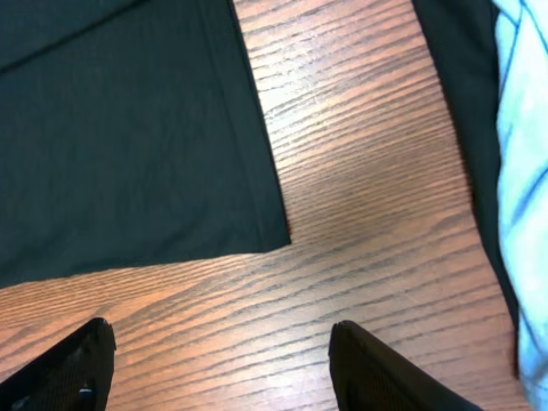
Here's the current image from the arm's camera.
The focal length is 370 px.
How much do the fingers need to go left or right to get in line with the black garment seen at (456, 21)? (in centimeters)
right: 11.8

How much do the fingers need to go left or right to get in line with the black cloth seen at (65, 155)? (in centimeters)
left: 10.9

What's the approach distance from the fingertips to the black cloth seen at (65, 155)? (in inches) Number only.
6.9

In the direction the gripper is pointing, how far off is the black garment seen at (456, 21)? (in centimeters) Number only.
13.6

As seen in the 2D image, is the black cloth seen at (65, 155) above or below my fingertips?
above

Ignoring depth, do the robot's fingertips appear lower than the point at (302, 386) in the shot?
no

